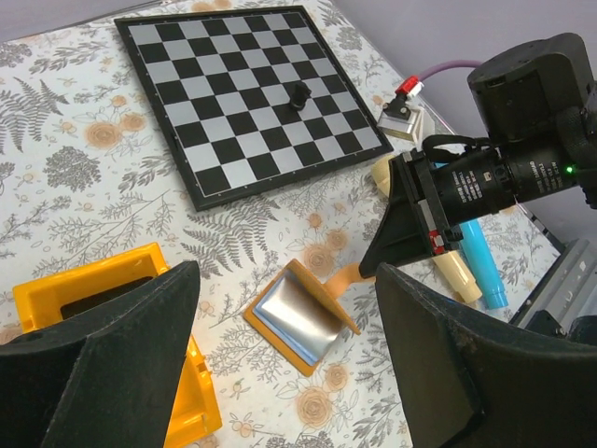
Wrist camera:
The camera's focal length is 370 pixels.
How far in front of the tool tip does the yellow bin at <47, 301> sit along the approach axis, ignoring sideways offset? 69 millimeters
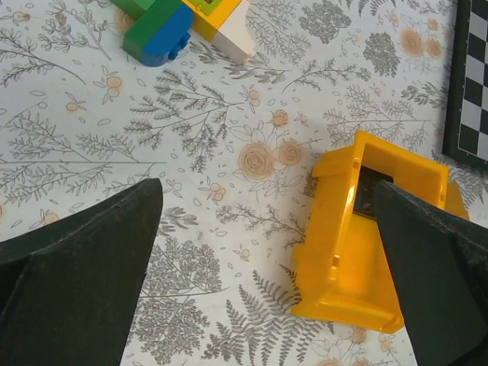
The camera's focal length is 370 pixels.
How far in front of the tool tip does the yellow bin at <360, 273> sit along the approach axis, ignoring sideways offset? 71 millimeters
